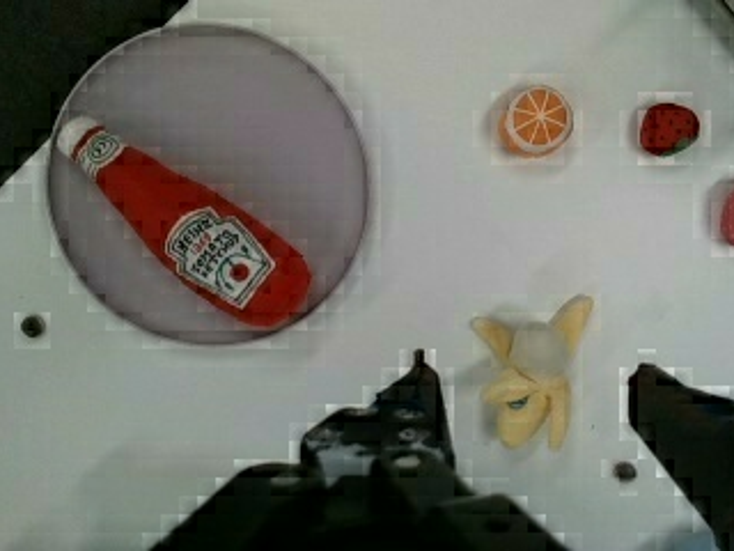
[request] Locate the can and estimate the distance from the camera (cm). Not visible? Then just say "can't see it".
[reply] can't see it
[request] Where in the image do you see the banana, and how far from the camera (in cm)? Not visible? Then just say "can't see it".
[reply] (533, 379), 54 cm
